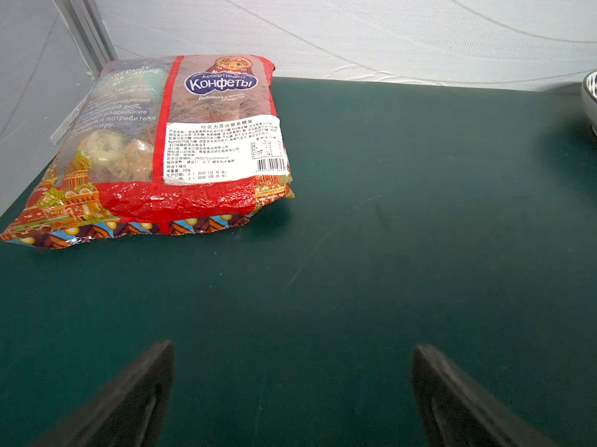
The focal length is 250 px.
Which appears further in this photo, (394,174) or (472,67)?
(472,67)

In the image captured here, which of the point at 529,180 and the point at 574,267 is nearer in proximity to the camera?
the point at 574,267

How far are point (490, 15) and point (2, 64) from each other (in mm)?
584

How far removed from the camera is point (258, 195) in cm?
19.7

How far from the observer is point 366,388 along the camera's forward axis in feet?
0.49

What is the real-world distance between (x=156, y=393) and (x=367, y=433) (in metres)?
0.11

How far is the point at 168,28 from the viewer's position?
1.013ft

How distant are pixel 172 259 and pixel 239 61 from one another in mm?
210

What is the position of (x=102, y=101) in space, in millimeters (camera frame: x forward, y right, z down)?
(227, -184, -108)

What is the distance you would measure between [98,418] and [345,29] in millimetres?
401

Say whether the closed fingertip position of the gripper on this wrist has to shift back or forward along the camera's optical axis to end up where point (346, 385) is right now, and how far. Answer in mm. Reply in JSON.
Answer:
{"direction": "forward", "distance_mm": 54}

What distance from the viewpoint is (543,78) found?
1.270ft

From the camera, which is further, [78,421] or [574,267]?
[574,267]

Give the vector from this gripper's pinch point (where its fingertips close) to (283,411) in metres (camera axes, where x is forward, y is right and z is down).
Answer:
(0.046, -0.006, 0.050)

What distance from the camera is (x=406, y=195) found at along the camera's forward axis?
0.24 m

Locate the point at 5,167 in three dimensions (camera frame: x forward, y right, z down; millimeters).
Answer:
(258, -314, -56)

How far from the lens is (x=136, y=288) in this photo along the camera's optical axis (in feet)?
0.58

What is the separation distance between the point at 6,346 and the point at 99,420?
0.528 feet

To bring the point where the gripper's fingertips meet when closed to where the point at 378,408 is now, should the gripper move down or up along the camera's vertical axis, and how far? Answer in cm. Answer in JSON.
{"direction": "down", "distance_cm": 5.0}

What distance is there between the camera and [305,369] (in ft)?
0.51

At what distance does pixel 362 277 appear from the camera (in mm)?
192

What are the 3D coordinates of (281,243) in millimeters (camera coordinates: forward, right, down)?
(206, -14, 15)

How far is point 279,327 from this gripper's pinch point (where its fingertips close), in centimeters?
7.3

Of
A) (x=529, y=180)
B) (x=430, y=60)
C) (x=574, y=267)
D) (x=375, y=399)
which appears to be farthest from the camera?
(x=430, y=60)

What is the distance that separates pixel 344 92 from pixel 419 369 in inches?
13.65

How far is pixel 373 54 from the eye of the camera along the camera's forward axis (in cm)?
34.7

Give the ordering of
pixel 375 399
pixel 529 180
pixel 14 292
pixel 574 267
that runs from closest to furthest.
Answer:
1. pixel 375 399
2. pixel 14 292
3. pixel 574 267
4. pixel 529 180
